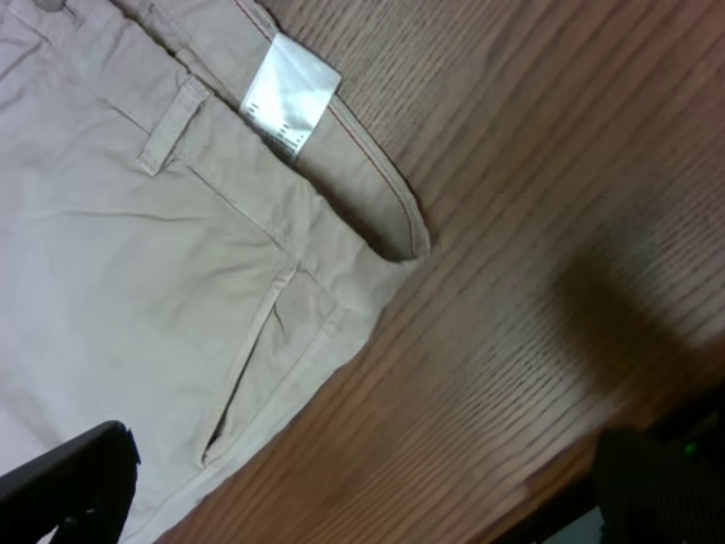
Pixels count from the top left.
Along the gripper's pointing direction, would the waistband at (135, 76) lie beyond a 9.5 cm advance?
yes
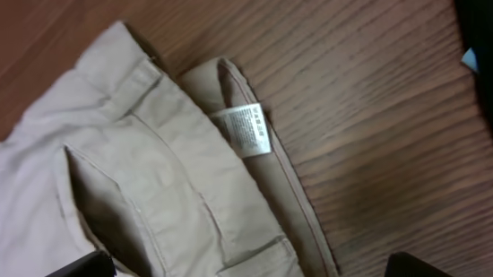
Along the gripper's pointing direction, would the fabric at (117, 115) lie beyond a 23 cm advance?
no
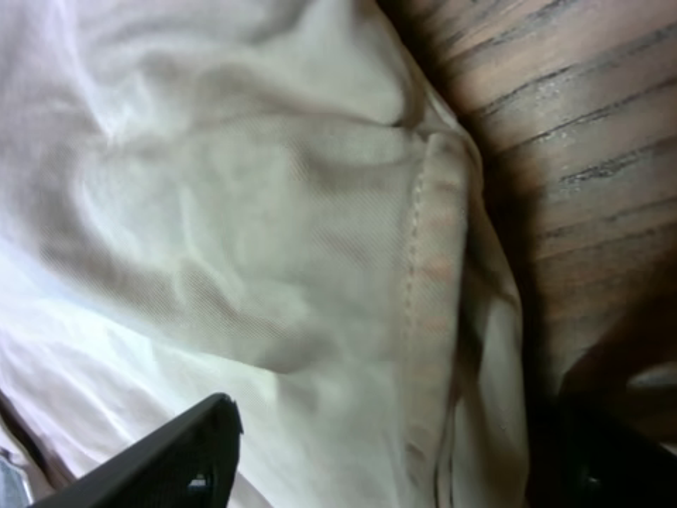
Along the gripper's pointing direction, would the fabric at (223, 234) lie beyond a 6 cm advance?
no
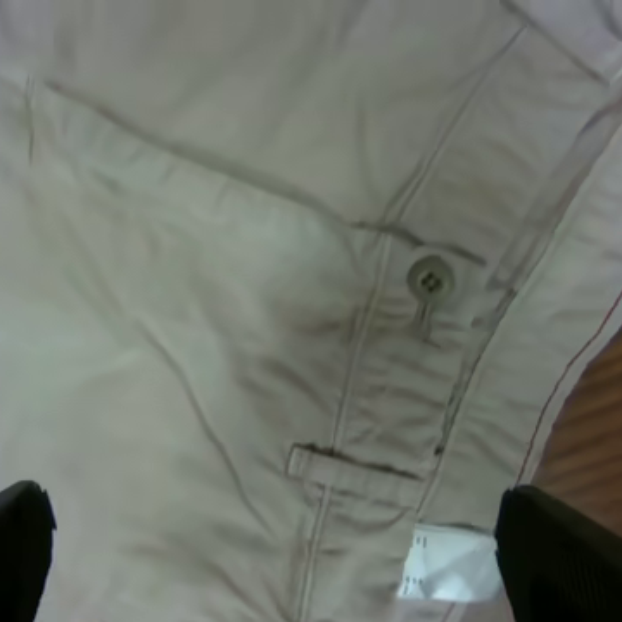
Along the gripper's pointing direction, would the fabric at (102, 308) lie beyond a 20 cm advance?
no
